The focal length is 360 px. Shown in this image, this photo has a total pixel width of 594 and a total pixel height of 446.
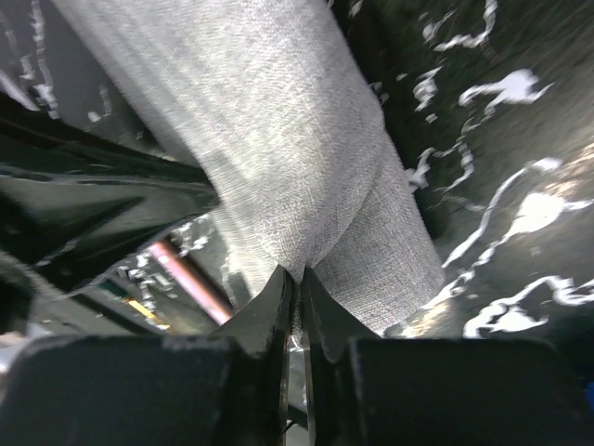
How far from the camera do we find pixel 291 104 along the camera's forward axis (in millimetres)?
122

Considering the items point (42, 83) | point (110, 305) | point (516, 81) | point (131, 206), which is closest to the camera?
point (516, 81)

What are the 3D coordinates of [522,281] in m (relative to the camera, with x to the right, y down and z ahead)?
(0.095, 0.023, 0.154)

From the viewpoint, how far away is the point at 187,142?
0.17 metres

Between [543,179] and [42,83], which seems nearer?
[543,179]

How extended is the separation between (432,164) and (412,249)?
34 mm

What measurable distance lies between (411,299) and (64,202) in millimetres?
145

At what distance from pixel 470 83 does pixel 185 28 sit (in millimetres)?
100

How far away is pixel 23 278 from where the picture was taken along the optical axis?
14.0 cm

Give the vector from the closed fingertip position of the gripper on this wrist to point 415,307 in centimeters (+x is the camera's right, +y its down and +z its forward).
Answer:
(5.1, 1.5, 0.6)

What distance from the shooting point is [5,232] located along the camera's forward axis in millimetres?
131

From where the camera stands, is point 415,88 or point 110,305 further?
point 110,305

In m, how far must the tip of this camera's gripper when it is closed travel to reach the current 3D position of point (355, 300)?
0.03

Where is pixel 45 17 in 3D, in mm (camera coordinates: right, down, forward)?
(-114, -94, 162)

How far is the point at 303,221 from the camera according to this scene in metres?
0.13

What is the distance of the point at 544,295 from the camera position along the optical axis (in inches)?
6.07

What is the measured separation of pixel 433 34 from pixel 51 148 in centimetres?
13.7

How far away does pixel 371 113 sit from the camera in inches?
4.92

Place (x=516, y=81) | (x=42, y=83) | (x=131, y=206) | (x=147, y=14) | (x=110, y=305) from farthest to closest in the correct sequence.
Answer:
(x=110, y=305) > (x=42, y=83) > (x=131, y=206) > (x=147, y=14) > (x=516, y=81)

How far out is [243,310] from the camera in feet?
0.32

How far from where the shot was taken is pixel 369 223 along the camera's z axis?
14.3 centimetres

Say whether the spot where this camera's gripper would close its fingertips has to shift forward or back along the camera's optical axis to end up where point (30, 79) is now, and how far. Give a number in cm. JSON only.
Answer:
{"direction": "forward", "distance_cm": 4.1}

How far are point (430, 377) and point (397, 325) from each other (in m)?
0.18

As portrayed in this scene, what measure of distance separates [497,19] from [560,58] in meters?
0.02

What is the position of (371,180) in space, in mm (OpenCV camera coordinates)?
(26, -17, 134)

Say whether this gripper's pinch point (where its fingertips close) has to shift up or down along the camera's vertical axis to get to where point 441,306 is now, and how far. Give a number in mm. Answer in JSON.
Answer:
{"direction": "down", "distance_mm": 20}

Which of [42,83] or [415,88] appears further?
[42,83]
